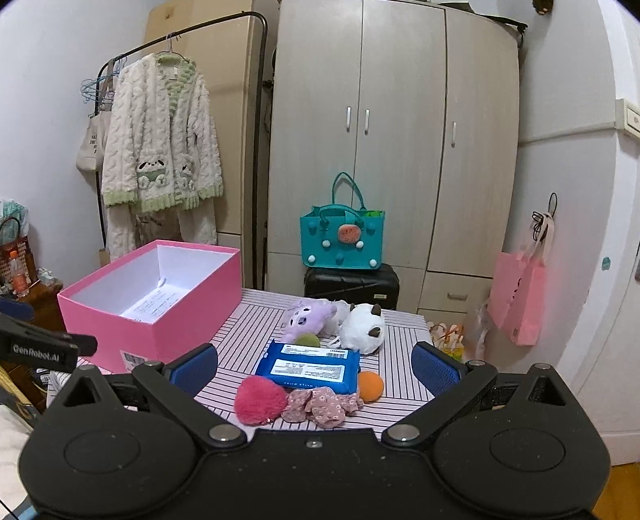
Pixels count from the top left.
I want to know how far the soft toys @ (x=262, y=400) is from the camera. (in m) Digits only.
0.309
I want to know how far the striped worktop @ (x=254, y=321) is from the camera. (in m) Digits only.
0.533
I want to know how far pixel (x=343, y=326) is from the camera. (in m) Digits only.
0.469
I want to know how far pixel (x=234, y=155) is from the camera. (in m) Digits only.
1.324
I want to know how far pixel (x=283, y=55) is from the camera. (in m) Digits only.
1.049
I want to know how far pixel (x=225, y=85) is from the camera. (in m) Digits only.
1.211
